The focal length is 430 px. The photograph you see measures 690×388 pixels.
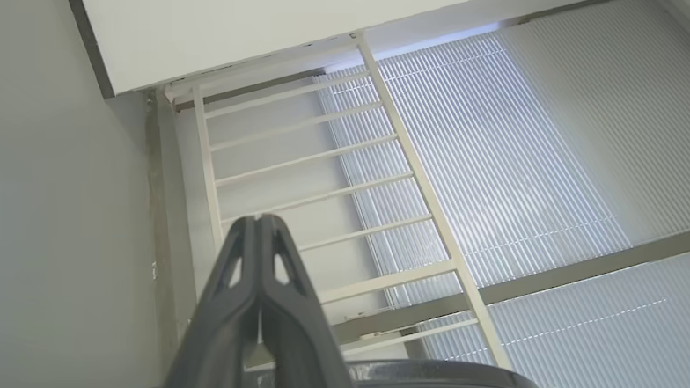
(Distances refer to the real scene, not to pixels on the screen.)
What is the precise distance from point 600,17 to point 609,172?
727mm

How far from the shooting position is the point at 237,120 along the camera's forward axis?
1.708 m

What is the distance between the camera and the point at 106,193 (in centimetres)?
119.0

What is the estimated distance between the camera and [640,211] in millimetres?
1563

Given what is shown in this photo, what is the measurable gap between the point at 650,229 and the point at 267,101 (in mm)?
1369

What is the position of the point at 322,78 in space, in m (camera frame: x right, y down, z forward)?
(-0.099, -0.483, 1.793)

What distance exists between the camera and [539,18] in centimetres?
189.9

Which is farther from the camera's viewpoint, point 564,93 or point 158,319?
point 564,93

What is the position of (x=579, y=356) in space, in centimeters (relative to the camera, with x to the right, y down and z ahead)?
(65.0, 45.7, 138.5)

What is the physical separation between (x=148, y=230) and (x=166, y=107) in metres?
0.588

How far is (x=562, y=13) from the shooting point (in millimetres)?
1906

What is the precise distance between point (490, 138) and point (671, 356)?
811 millimetres

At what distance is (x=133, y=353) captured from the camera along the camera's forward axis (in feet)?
3.620

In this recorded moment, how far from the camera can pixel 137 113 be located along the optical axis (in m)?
1.623

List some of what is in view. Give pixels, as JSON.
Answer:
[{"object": "white ladder-like rack", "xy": [417, 160]}]

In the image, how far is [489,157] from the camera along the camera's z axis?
165.2 centimetres
